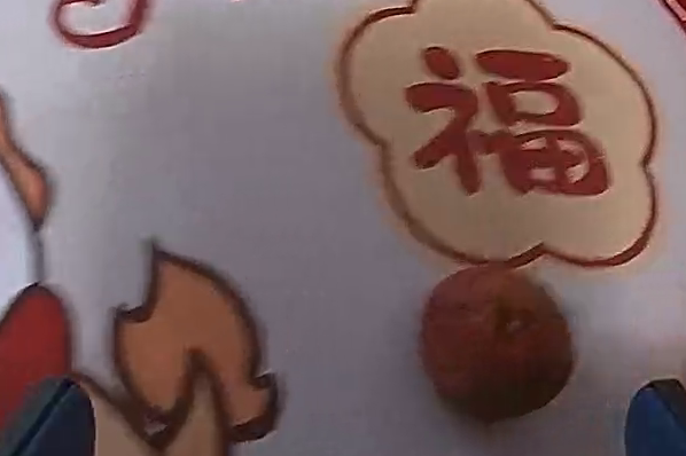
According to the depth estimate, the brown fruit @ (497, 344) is 12.8 cm from the camera.
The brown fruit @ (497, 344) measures 3.0 cm across.
